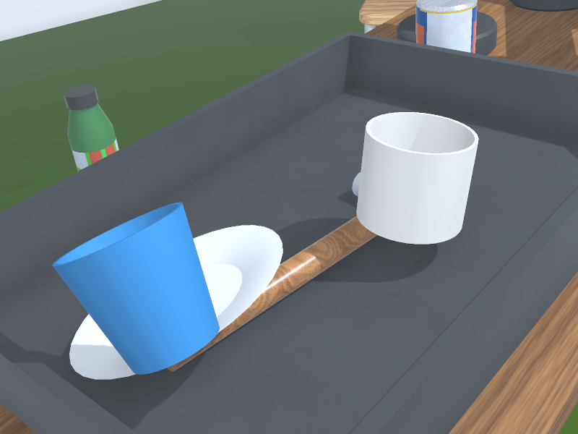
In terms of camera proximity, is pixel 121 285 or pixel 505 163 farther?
pixel 505 163

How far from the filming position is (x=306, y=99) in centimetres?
88.6

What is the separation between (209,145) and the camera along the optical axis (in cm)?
78.1

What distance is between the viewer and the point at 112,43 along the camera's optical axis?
3199mm

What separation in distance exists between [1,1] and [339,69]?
2.886 m

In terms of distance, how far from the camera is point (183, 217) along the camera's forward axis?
18.07 inches

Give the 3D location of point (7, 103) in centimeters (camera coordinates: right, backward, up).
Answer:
(-106.5, -273.2, 43.0)

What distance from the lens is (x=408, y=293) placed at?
0.593m

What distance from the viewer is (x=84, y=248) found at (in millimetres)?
494

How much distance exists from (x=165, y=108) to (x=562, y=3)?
5.464 feet

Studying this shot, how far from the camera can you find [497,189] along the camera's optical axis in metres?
0.711

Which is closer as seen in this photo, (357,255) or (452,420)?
(452,420)

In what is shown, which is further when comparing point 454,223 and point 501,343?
point 454,223

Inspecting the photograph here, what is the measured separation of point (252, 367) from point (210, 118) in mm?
322

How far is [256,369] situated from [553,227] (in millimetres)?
242

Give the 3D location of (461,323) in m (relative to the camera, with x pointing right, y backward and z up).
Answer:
(0.108, -0.452, -0.067)

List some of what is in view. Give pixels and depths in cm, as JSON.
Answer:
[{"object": "cup", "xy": [144, 288], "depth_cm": 43.4}]

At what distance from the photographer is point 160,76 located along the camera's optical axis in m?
2.810
